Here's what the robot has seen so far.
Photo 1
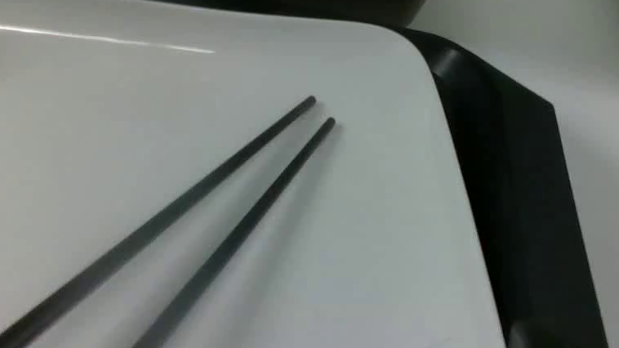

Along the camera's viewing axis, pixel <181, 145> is 30.0 cm out.
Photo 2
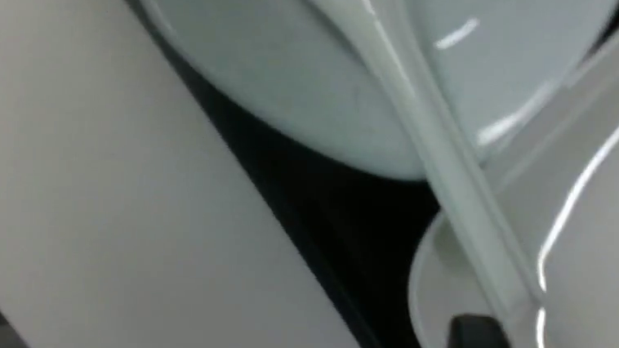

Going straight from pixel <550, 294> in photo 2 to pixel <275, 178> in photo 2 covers 9.7 cm.
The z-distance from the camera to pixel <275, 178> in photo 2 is 24.2 cm.
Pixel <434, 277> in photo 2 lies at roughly 21.6 cm from the camera.
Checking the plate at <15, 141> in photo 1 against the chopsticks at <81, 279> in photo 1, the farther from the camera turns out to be the plate.
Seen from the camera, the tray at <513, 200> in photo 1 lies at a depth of 27.7 cm.
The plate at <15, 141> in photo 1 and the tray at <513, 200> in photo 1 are 18.9 cm apart.
